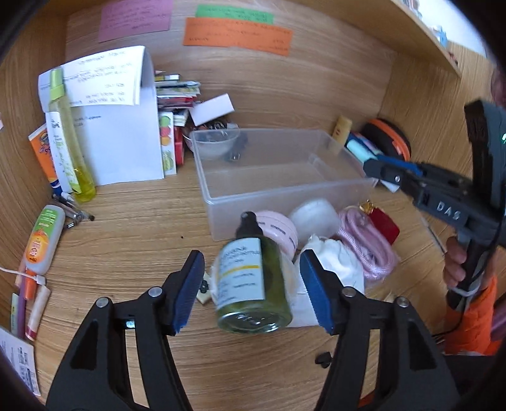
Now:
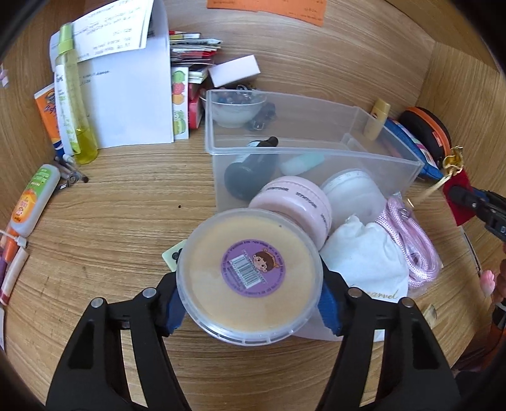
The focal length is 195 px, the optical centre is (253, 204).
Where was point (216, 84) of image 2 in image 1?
[196, 123]
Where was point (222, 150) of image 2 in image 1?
[216, 199]
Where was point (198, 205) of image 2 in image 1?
[196, 234]
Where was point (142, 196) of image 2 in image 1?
[148, 231]
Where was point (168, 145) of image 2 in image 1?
[159, 181]
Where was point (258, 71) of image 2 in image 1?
[232, 109]
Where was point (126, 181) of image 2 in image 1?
[131, 218]
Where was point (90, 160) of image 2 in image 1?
[90, 198]
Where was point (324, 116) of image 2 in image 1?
[291, 142]
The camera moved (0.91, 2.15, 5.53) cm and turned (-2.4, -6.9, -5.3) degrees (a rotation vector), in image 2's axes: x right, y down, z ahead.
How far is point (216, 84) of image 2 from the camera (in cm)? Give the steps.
Same point in image 1: (196, 123)
Lens distortion: too large to triangulate
Estimated depth ≈ 24.3 cm
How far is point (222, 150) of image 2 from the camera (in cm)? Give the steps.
Same point in image 1: (216, 199)
Lens distortion: small
With the camera's turn undone = (216, 199) rotated by (2.4, 6.9, 5.3) degrees = (241, 189)
Disparity in y = 189 - 150 = 39 px
Pixels from centre = 189 - 204 = -15 px
Depth = (focal length × move down - pixels from centre × move ahead) / disparity = (195 × 2.15 - (-15) × 5.53) / 39 = (419.25 - (-82.95)) / 39 = 502.2 / 39 = 12.9 cm
